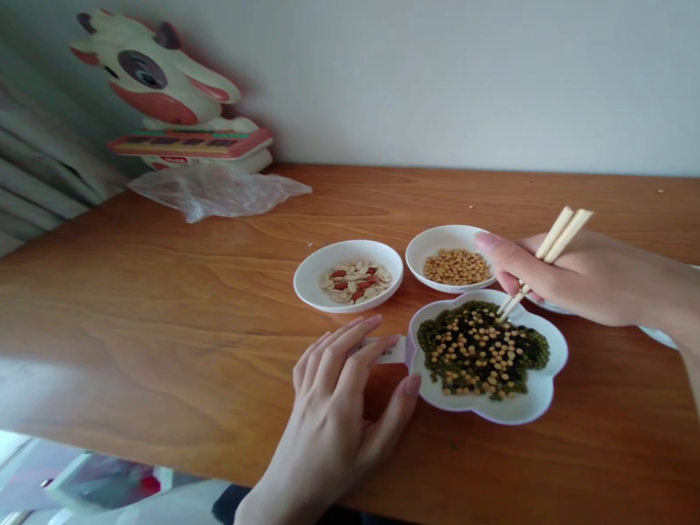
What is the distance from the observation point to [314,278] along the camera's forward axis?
1.139ft

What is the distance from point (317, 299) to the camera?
336 mm

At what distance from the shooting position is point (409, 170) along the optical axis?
0.516 metres

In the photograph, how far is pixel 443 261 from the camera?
336 millimetres

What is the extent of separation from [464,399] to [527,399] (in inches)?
2.19

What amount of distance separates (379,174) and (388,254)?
29.1 cm

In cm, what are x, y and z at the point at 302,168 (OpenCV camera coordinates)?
(-9.4, -25.7, 59.3)

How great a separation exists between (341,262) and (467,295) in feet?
0.551

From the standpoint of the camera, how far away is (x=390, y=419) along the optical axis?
8.29 inches

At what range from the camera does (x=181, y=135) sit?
1.962 ft

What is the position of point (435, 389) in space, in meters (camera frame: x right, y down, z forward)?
(0.078, 0.154, 0.252)

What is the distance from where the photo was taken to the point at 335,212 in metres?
0.485

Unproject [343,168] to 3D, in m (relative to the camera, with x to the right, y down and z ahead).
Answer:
(-0.012, -0.253, 0.564)

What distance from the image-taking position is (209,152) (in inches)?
21.57

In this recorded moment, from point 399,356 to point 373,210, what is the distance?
0.312m

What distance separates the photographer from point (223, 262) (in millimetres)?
457
